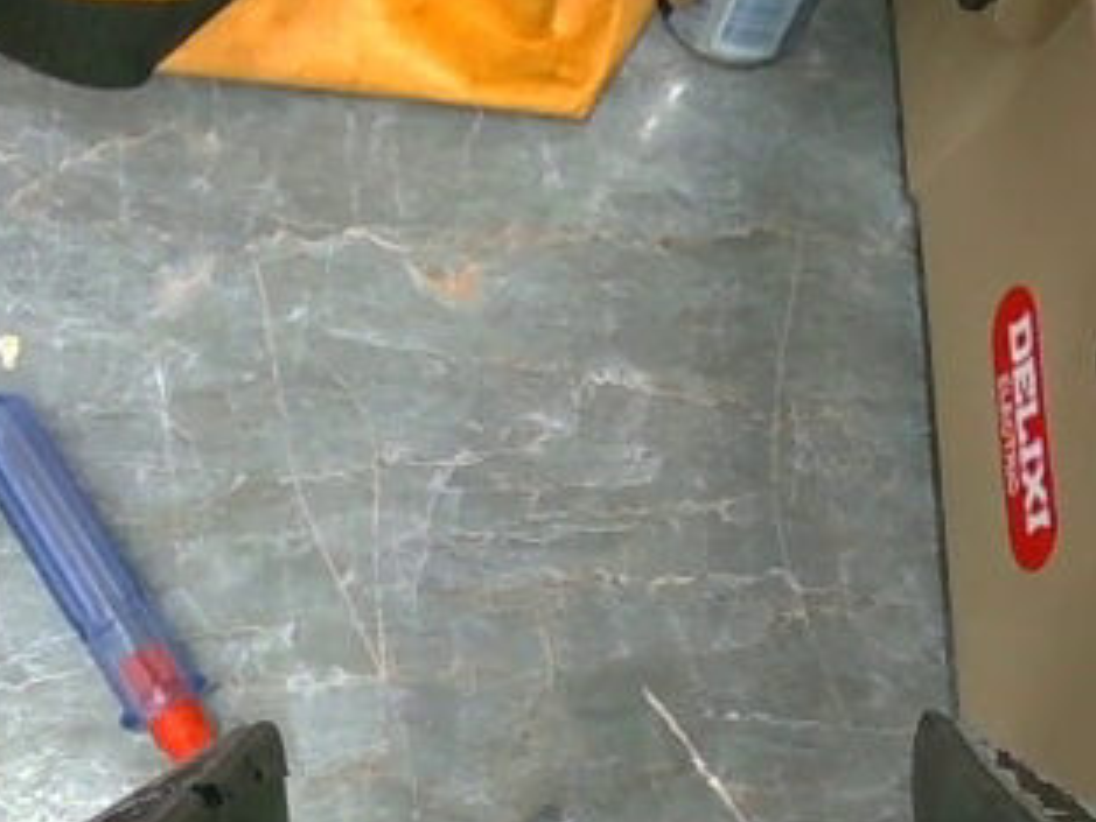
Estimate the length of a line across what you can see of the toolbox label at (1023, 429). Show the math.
Physical span: about 7.7 cm
Edges: (1010, 292), (1037, 567)
Span in pixels = sqrt((1037 - 1010)^2 + (567 - 292)^2) = 276 px
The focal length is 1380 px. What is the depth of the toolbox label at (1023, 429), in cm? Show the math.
Depth = focal length * physical span / span in pixels = 1380 * 7.7 / 276 = 38.5 cm
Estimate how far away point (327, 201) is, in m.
0.405
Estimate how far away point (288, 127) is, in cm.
40.7
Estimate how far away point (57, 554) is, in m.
0.352
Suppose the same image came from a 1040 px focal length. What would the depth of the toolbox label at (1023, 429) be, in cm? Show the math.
Depth = focal length * physical span / span in pixels = 1040 * 7.7 / 276 = 29.0 cm
